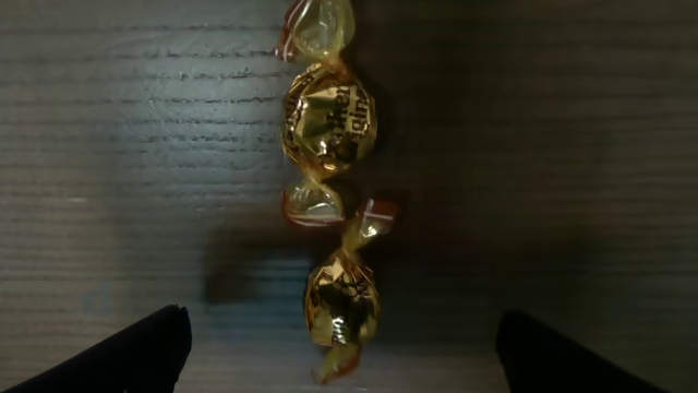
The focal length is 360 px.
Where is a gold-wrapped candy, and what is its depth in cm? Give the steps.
Pixel: (343, 301)
Edge pixels: (307, 285), (377, 296)
Size in the image = √((377 - 307)² + (296 - 285)²) = 71 px
True size ≈ 1.9 cm
Distance = focal length × true size / size in the image = 360 × 1.9 / 71 = 9.6 cm
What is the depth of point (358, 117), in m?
0.08
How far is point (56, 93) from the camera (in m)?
0.09
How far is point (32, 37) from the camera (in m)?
0.09
